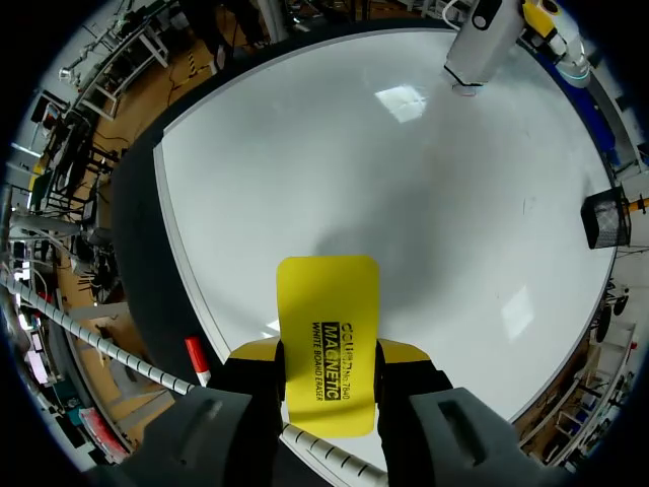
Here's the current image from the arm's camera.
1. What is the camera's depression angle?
82 deg
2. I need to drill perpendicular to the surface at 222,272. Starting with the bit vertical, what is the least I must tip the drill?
0 deg
